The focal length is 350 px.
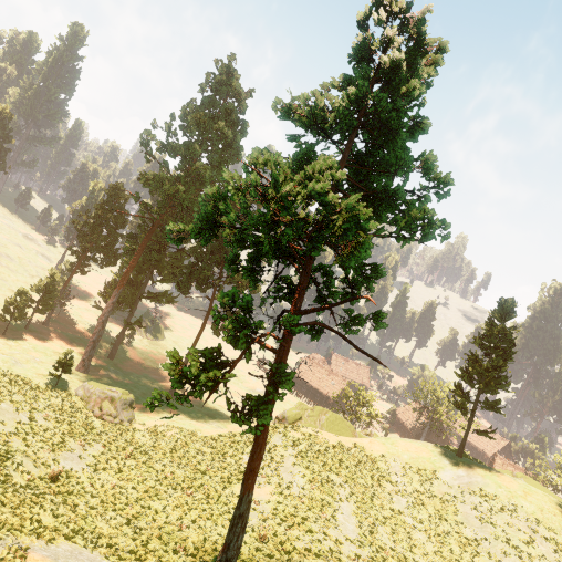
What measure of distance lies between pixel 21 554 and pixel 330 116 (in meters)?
18.3

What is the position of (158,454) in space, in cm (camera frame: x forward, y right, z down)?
(2906, -967, 1346)

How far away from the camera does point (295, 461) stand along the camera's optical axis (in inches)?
1190

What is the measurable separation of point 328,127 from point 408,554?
2710 cm

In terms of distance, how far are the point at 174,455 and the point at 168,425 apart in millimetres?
7421

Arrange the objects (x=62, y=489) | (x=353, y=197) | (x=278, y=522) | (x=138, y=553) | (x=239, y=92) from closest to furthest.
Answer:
1. (x=353, y=197)
2. (x=138, y=553)
3. (x=62, y=489)
4. (x=278, y=522)
5. (x=239, y=92)

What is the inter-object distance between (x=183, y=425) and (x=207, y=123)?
34.5 metres

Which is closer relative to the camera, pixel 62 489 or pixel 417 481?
pixel 62 489

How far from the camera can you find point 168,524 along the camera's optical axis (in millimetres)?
19895

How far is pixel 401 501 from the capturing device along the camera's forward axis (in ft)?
101

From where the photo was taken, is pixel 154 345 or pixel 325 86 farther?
pixel 154 345

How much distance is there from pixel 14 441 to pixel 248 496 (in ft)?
50.2

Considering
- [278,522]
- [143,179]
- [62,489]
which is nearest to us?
[62,489]

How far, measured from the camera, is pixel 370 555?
2172 cm

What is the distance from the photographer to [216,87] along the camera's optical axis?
4252 centimetres

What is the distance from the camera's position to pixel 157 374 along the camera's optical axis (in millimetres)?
58137

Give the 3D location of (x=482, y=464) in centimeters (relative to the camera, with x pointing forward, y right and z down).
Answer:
(3946, 2137, 1907)

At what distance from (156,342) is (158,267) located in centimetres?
2893

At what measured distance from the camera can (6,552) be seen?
39.1ft

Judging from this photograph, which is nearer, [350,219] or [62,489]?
[350,219]

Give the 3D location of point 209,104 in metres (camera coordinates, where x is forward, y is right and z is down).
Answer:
(42.32, -8.88, -22.19)

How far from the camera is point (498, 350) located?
116ft

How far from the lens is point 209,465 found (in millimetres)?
28836
